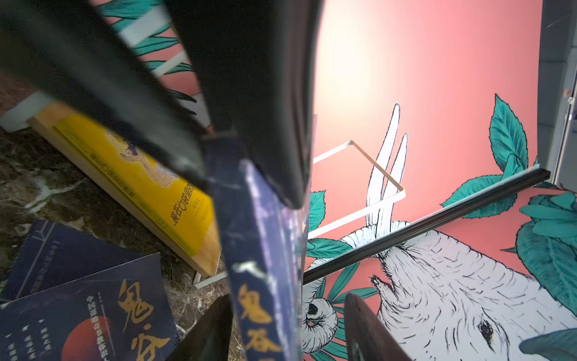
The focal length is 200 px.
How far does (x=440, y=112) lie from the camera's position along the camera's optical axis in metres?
0.593

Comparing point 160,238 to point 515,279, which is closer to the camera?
point 160,238

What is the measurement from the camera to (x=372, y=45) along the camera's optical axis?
0.497m

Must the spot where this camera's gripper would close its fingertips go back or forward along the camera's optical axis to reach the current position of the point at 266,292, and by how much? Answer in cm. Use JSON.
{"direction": "back", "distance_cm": 4.9}

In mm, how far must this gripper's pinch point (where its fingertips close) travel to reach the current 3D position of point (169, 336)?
227

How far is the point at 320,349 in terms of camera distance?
621mm

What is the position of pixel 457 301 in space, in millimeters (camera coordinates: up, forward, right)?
(-292, 550, 469)

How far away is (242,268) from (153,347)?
261 mm

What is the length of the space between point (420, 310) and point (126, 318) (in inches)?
27.22

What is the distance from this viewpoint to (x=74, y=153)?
0.714 feet

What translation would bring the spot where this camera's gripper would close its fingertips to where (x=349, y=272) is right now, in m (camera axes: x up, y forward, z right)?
(-0.252, 0.670, 0.240)

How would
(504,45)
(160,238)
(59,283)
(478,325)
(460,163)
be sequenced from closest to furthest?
(59,283) < (160,238) < (478,325) < (504,45) < (460,163)

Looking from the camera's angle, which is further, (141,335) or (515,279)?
(515,279)

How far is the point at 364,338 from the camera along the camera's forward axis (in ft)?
0.216

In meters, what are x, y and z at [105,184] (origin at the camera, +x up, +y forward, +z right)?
(0.003, 0.237, -0.212)

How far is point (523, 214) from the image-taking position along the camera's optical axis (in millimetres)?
631

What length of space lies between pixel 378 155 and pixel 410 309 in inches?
17.09

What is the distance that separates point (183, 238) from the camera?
0.949 feet

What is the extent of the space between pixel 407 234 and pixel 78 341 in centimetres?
85.2

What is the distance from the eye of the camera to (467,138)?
634mm

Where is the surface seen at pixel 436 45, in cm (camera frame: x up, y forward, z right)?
(33.8, 51.7, 38.5)

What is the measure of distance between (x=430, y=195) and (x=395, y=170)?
183 mm

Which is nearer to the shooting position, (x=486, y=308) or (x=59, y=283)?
(x=59, y=283)

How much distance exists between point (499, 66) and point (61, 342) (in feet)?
3.128

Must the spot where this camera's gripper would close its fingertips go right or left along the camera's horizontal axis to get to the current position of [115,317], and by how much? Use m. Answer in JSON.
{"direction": "left", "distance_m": 0.162}

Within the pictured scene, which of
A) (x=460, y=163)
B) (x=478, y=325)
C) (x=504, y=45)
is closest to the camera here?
(x=478, y=325)

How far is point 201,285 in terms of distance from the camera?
1.092ft
